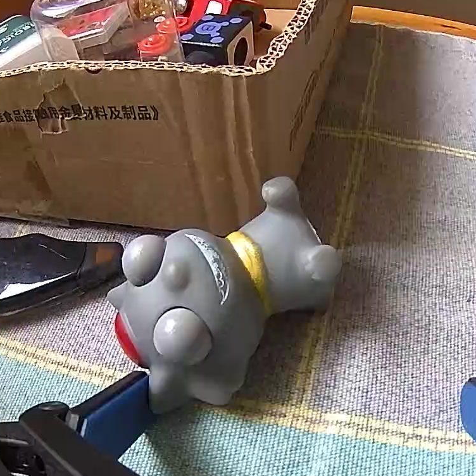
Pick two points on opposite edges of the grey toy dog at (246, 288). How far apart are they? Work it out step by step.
Physical size ~ 7.3 cm
Endpoints: (123, 348), (333, 247)
Size in the image = sqrt((333 - 123)**2 + (348 - 247)**2) = 233 px
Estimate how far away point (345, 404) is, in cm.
15.0
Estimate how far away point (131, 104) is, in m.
0.137
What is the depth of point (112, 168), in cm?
16.1
